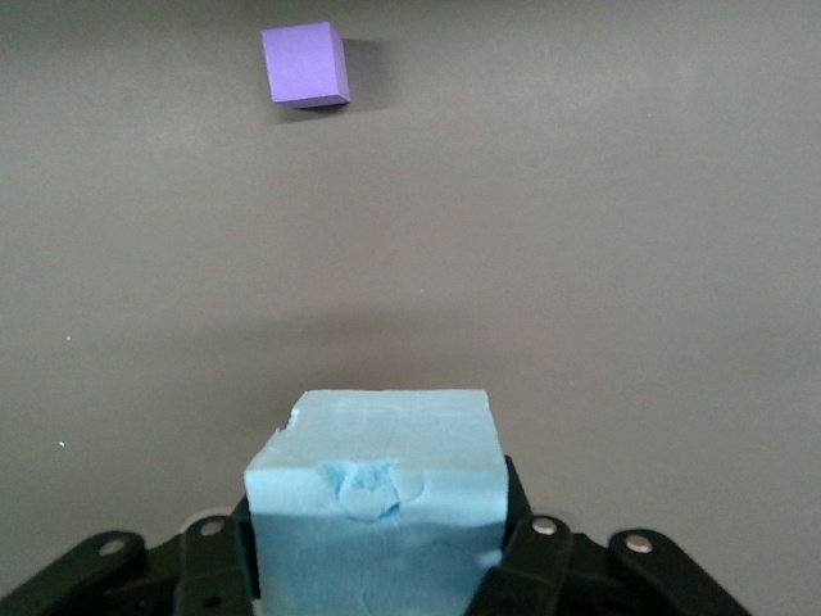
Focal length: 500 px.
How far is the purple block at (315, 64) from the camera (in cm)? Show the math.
Real size ≈ 7.0 cm
Edge pixels: (268, 71), (344, 60)
Size in the image = √((344 − 268)² + (71 − 60)²) = 77 px
Distance = focal length × real size ÷ size in the image = 500 × 7.0 ÷ 77 = 45.5 cm
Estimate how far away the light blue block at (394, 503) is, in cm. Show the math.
Real size ≈ 6.1 cm
Edge pixels: (250, 503), (506, 503)
Size in the image = 506 − 250 = 256 px
Distance = focal length × real size ÷ size in the image = 500 × 6.1 ÷ 256 = 11.9 cm
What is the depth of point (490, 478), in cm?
11.7
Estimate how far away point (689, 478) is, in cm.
59.7
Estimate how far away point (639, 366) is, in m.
0.562
